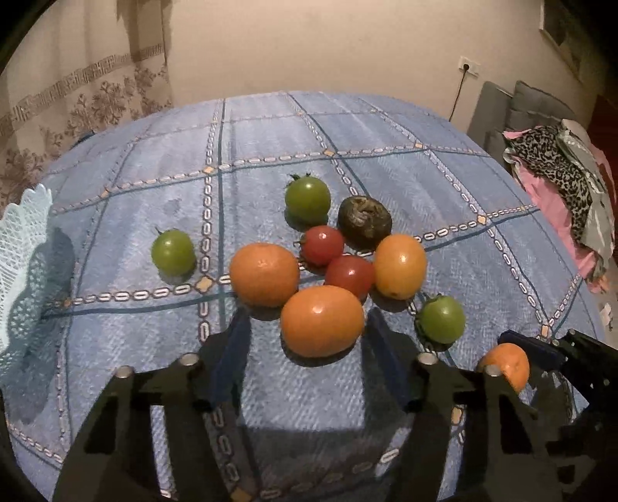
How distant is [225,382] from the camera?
0.07 meters

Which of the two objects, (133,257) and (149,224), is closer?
(133,257)

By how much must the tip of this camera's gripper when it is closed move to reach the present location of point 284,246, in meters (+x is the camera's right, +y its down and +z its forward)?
(-0.015, -0.040, 0.033)

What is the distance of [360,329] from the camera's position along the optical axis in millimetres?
112

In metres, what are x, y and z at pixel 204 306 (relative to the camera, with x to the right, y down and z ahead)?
(-0.061, 0.032, 0.131)

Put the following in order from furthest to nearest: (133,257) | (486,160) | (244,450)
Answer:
1. (486,160)
2. (133,257)
3. (244,450)

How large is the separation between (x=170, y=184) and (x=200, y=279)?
0.12 m

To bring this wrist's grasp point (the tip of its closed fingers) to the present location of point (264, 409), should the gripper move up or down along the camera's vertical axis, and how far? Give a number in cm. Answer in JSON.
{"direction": "down", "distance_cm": 4.4}

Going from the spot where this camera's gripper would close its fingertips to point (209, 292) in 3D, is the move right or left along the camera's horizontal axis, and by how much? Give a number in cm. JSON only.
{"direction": "left", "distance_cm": 5.9}

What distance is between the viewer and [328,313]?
4.06 inches

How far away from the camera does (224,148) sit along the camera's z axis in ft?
0.78

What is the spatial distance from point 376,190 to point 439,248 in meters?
0.08

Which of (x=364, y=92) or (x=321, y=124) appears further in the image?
(x=364, y=92)

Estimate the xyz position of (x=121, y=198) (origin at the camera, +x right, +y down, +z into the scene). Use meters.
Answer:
(-0.184, -0.055, 0.179)

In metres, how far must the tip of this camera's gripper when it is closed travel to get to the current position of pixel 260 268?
0.04

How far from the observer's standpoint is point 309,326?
0.10 metres

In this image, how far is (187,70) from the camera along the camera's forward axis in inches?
27.14

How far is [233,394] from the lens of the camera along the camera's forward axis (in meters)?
0.10

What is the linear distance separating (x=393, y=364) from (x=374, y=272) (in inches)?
2.58

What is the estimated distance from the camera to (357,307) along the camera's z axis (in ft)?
0.36

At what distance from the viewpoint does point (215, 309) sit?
13.0 centimetres

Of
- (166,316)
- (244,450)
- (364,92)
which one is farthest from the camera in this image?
(364,92)

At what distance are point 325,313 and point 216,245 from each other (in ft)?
0.32

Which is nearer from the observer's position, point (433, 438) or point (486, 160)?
point (433, 438)

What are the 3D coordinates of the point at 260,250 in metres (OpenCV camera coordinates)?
(-0.024, -0.002, 0.121)

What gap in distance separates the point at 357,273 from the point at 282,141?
19.5cm

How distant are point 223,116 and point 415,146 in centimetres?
27.9
